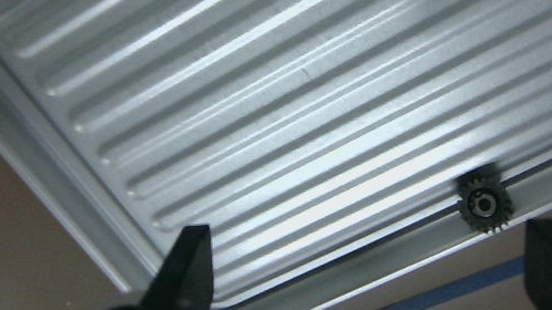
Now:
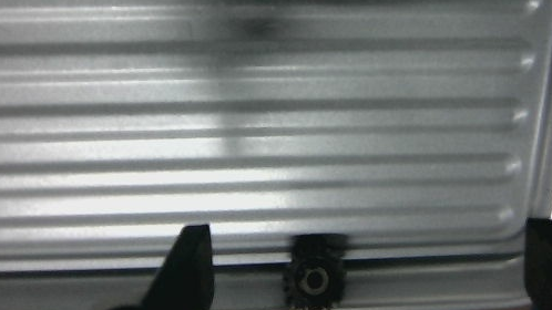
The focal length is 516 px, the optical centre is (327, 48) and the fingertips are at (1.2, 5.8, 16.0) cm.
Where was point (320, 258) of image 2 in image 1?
[480, 187]
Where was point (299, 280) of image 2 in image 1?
[473, 209]
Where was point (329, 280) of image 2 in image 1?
[496, 200]
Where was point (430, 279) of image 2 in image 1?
out of view
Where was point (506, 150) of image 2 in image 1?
out of view
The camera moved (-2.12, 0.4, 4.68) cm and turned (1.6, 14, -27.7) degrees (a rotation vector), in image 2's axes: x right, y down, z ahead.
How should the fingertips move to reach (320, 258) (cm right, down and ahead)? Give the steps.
In image 1: (480, 187)
Lens distortion: small
Corrected for the turn = (480, 187) rotated by (-1.6, -14, 27.7) degrees = (272, 223)
Shift in x = 272 - 320 = -48 px
Pixels from centre = 272 - 327 = -55 px
Depth = (focal length × move right - pixels from centre × move ahead) / shift = (516 × (-2.12) - (-55) × 4.68) / (-48) = (-1093.92 - (-257.4)) / (-48) = -836.52 / (-48) = 17.4 cm
Right of the camera = (x - centre x) × depth / focal length = (320 - 327) × 17.4 / 516 = -0.2 cm
Down from the camera = (y - centre y) × depth / focal length = (258 - 48) × 17.4 / 516 = 7.1 cm
From the fingertips = (right, down, depth) - fingertips = (-0.2, 7.1, 17.4) - (1.2, 5.8, 16.0) = (-1.4, 1.3, 1.4) cm
Between the fingers? maybe
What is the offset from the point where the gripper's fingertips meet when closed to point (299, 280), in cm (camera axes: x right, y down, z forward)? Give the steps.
In image 1: (473, 209)
Lens distortion: small
Corrected for the turn = (473, 209) rotated by (-1.6, -14, 27.7) degrees = (256, 241)
Shift in x = 256 - 299 = -43 px
Pixels from centre = 256 - 327 = -71 px
Depth = (focal length × move right - pixels from centre × move ahead) / shift = (516 × (-2.12) - (-71) × 4.68) / (-43) = (-1093.92 - (-332.28)) / (-43) = -761.64 / (-43) = 17.7 cm
Right of the camera = (x - centre x) × depth / focal length = (299 - 327) × 17.7 / 516 = -1.0 cm
Down from the camera = (y - centre y) × depth / focal length = (280 - 48) × 17.7 / 516 = 8.0 cm
From the fingertips = (right, down, depth) - fingertips = (-1.0, 8.0, 17.7) - (1.2, 5.8, 16.0) = (-2.2, 2.2, 1.7) cm
Between the fingers? no
